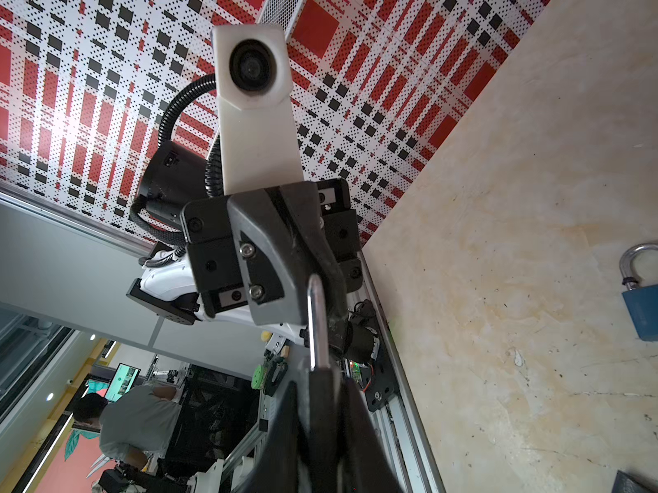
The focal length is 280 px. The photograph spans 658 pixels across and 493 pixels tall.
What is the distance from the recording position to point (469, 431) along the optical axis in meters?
0.342

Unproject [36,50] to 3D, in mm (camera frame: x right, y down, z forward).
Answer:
(-553, -348, 487)

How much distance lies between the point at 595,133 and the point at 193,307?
59.7 cm

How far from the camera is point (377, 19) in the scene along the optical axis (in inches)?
21.15

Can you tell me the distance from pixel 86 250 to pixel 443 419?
0.883 m

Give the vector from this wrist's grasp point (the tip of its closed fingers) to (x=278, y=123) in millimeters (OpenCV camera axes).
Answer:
(-22, -112, 54)

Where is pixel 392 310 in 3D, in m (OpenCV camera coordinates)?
(0.120, 0.115, 0.541)

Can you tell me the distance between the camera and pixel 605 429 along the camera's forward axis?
250mm

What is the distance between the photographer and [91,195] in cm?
63.7

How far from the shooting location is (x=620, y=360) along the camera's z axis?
0.848 ft

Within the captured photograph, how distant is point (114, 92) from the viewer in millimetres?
538

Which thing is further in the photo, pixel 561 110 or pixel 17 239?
pixel 17 239

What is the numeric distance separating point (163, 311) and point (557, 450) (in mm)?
504

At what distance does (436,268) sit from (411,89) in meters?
0.378

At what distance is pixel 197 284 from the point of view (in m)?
0.151

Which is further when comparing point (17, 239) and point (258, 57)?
point (17, 239)

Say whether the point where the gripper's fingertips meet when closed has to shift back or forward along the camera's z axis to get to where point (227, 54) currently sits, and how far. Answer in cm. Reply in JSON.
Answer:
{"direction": "forward", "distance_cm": 2.3}

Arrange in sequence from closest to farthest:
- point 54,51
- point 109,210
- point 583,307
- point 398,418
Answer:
point 583,307 < point 398,418 < point 54,51 < point 109,210

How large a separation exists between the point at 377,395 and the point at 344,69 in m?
0.591

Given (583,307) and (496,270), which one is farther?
(496,270)

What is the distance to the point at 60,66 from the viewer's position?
0.503 metres

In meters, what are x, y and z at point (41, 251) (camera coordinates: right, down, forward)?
(-0.764, 0.011, 0.692)

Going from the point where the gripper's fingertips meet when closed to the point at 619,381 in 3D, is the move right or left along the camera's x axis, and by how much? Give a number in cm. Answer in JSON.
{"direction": "right", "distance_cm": 25.6}

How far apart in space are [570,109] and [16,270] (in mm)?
1252

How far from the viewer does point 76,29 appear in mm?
480

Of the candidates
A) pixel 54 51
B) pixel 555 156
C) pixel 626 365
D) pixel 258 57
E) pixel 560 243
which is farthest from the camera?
pixel 54 51

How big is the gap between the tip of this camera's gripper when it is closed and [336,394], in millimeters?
22
